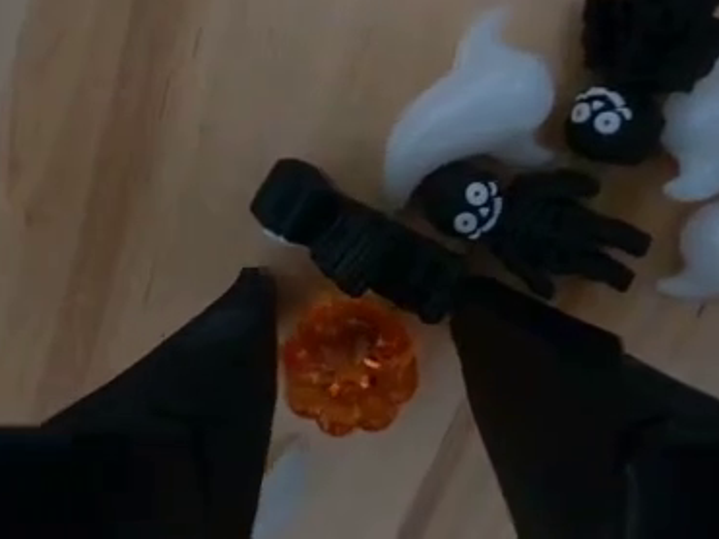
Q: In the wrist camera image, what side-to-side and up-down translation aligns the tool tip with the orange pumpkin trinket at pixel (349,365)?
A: left by 0.6 cm, down by 0.2 cm
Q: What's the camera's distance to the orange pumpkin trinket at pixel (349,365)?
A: 9.7 cm
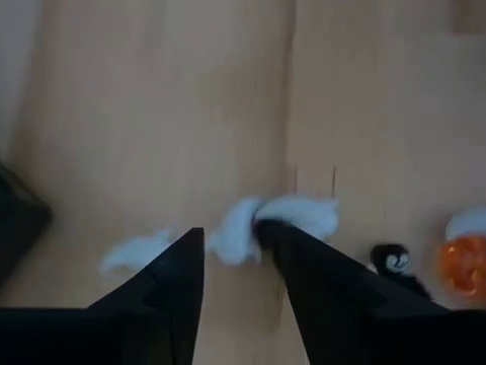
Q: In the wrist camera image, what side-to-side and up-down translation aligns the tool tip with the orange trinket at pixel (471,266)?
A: right by 8.9 cm, down by 1.8 cm
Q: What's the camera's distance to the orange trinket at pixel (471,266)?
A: 12.6 cm
